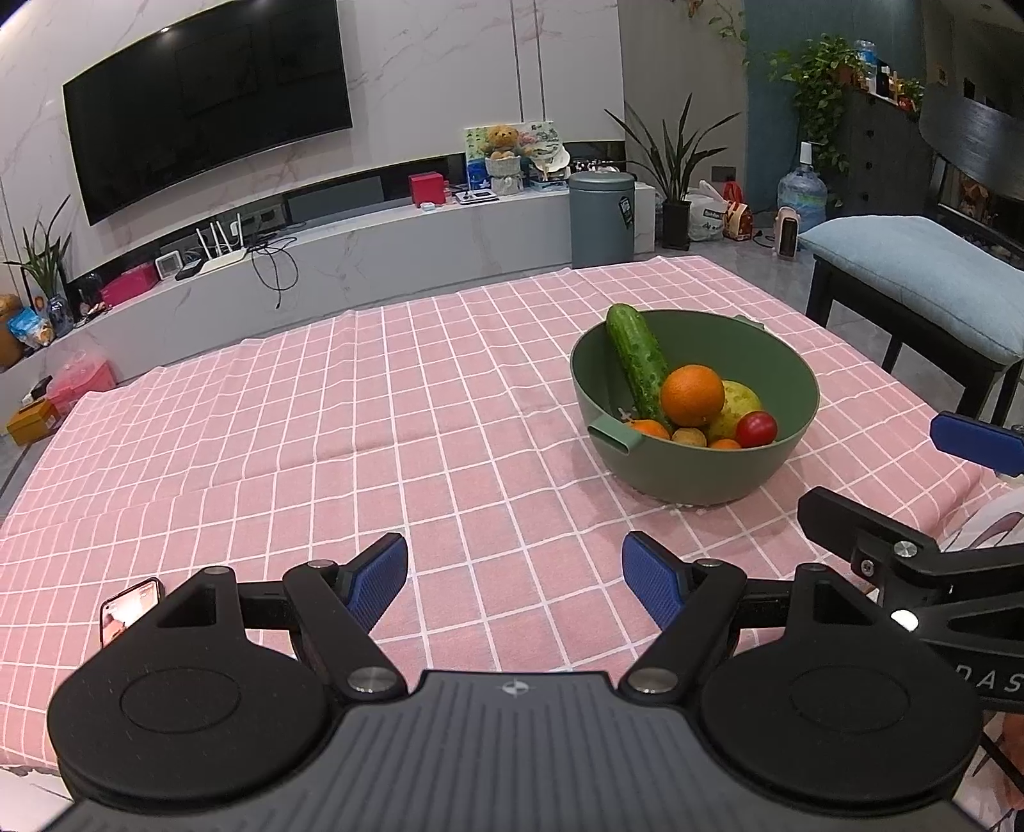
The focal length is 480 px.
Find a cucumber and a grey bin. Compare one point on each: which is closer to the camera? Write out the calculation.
Cucumber: pixel (641, 359), depth ≈ 35.5 cm
Grey bin: pixel (602, 200), depth ≈ 153.8 cm
Comparison: 35.5 < 153.8
Closer to the camera: cucumber
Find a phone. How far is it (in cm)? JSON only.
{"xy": [129, 605], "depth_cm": 27.1}
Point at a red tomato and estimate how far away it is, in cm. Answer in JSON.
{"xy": [755, 431], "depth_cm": 30.3}
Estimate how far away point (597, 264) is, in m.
1.706
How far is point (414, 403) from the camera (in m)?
0.466
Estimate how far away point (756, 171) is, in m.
2.088
